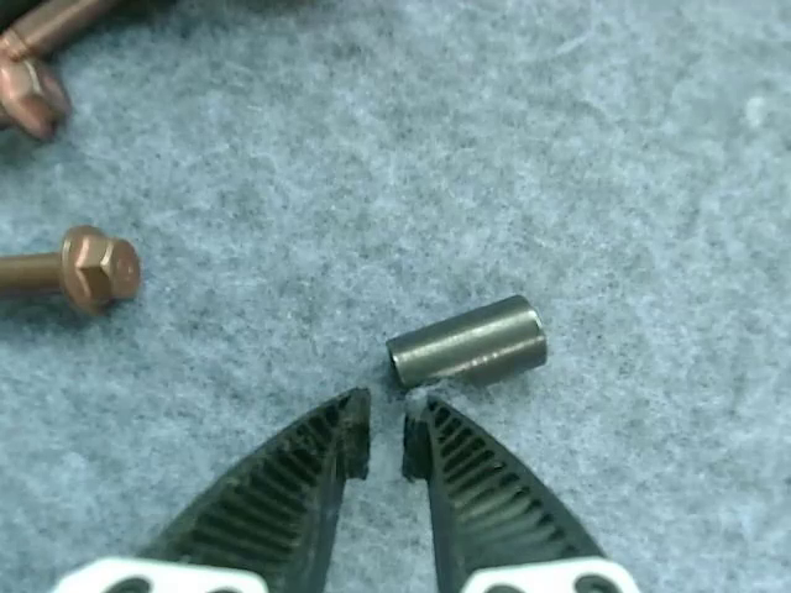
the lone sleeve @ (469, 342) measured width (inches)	0.7
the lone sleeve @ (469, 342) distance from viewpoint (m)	0.126
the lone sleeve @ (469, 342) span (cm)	3.5
